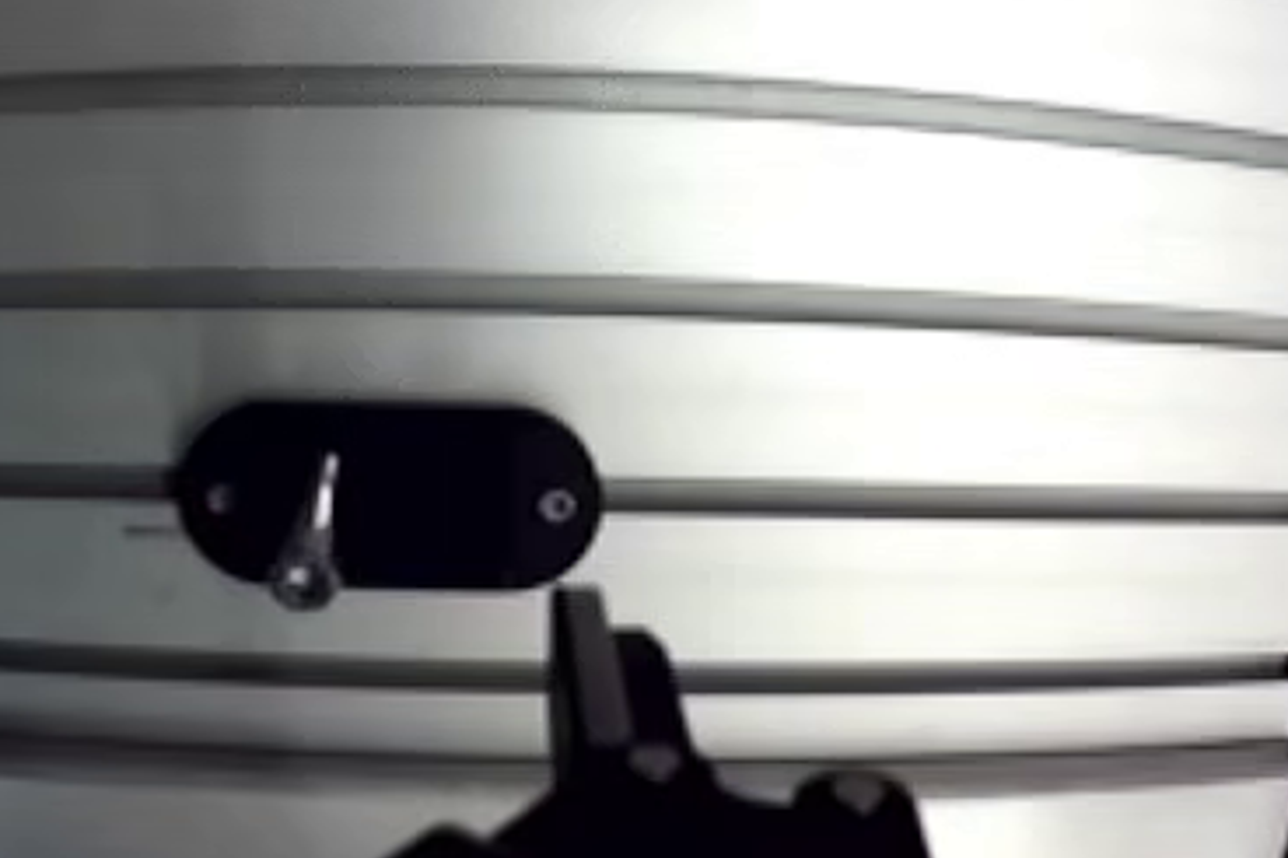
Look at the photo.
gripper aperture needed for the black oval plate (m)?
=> 0.043 metres
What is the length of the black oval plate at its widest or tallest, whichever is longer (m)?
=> 0.104 metres
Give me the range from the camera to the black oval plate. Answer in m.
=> 0.319 metres
